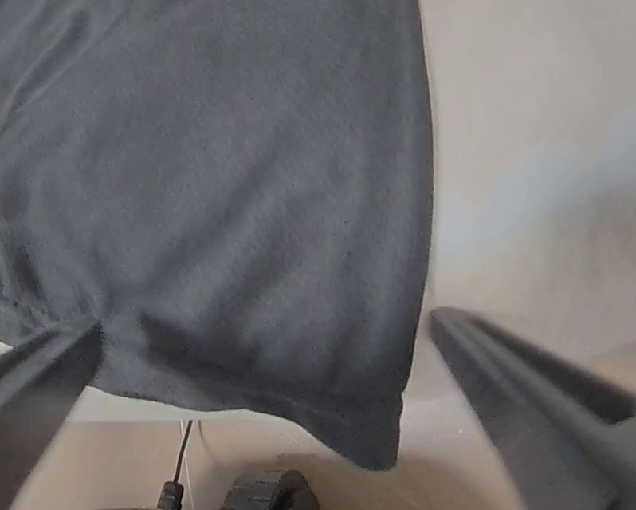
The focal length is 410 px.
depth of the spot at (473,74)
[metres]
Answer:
0.090 meters.
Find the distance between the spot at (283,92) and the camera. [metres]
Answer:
0.100 meters.
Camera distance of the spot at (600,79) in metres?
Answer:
0.081 meters.
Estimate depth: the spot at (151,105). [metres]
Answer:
0.113 meters.
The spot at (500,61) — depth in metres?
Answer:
0.088 meters.
